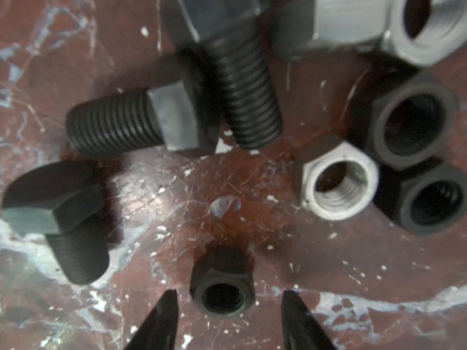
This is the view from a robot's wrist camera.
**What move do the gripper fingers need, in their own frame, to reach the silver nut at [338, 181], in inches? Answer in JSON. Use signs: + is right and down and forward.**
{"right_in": 1.6, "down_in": -1.8, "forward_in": 0.4}

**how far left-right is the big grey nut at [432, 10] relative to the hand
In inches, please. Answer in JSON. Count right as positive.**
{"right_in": 2.2}

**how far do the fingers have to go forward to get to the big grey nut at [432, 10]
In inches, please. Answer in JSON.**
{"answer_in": 0.3}

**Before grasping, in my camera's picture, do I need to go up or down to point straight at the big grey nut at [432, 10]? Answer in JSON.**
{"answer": "up"}

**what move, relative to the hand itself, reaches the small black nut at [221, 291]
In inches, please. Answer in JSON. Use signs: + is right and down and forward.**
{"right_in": 0.0, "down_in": -0.1, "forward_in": 0.1}

